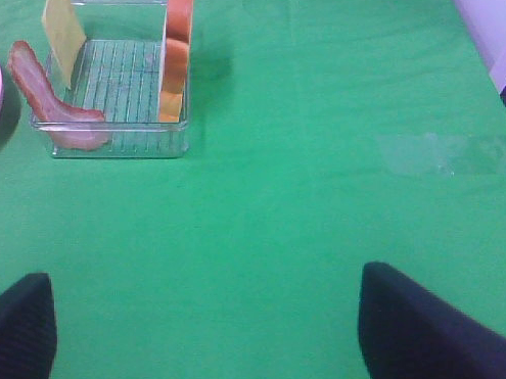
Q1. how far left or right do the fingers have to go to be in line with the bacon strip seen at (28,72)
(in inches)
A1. Left: 5 in.

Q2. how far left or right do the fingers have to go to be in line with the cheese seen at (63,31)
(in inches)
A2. Left: 5 in.

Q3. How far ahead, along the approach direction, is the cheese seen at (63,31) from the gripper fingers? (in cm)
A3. Approximately 43 cm.

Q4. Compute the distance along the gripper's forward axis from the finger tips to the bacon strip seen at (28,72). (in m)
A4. Approximately 0.33 m.

